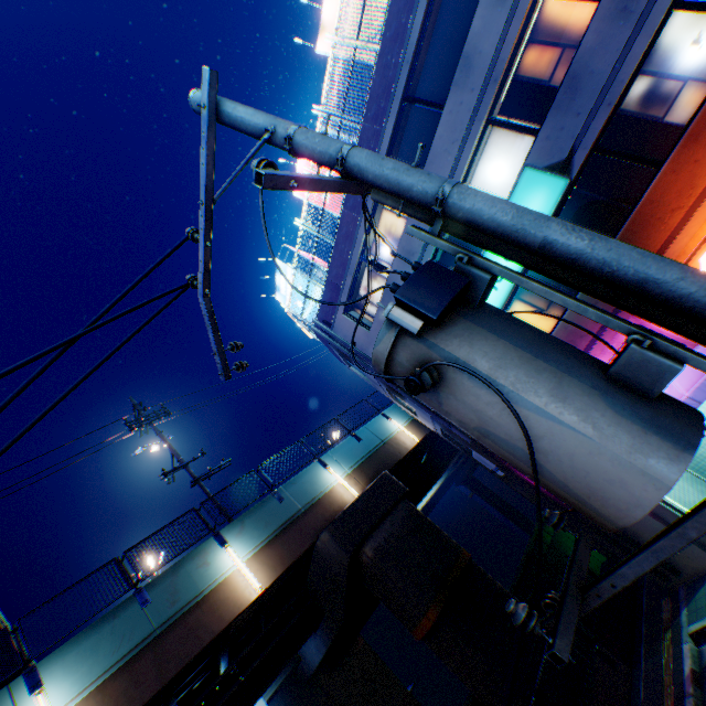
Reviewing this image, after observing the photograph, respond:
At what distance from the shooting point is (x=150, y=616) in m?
10.1

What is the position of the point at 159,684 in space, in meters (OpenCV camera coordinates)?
(-4.97, 8.50, 9.05)

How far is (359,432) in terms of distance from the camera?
1802 cm

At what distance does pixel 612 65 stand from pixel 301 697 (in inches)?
1068

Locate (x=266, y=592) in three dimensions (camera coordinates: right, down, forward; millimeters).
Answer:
(-2990, 8284, 12188)

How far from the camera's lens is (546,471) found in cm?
187

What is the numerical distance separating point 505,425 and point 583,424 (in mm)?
355

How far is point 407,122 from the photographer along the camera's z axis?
12242 millimetres

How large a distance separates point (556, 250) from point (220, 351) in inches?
139

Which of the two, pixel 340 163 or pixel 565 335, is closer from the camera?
pixel 340 163

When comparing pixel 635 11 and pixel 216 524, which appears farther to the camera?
pixel 216 524

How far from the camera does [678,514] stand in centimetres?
1030

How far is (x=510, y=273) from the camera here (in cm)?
201

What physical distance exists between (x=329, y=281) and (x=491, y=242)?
14049 mm

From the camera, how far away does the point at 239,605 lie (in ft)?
35.6

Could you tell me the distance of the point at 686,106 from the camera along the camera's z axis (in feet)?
26.7

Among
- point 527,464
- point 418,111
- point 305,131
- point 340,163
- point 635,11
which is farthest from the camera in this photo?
point 418,111

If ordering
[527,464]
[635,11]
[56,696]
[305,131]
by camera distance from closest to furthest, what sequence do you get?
[527,464] → [305,131] → [635,11] → [56,696]

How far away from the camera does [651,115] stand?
8516 mm

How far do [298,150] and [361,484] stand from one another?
14.9 metres

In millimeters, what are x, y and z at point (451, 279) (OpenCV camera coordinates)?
(579, -430, 2070)

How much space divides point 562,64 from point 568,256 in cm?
1121

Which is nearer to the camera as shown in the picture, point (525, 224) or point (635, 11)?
point (525, 224)
